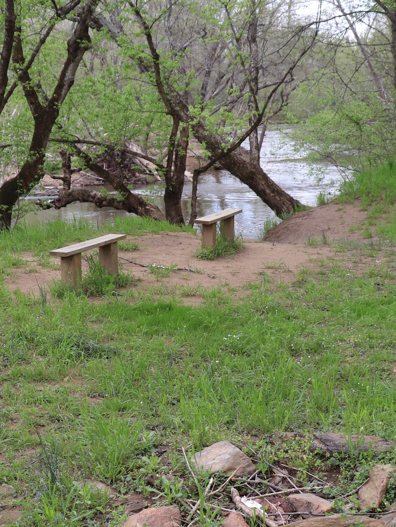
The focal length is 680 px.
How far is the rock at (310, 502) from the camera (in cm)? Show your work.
Opposite edges: (288, 499), (333, 506)
True size ≈ 21.8 cm
Apparent size = √((333 − 288)² + (506 − 499)²) = 46 px
Distance = focal length × true size ÷ apparent size = 680 × 21.8 ÷ 46 = 322.3 cm
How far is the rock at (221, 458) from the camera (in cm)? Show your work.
Opposite edges: (194, 458), (255, 468)
True size ≈ 32.8 cm
Apparent size = √((255 − 194)² + (468 − 458)²) = 62 px
Distance = focal length × true size ÷ apparent size = 680 × 32.8 ÷ 62 = 359.7 cm
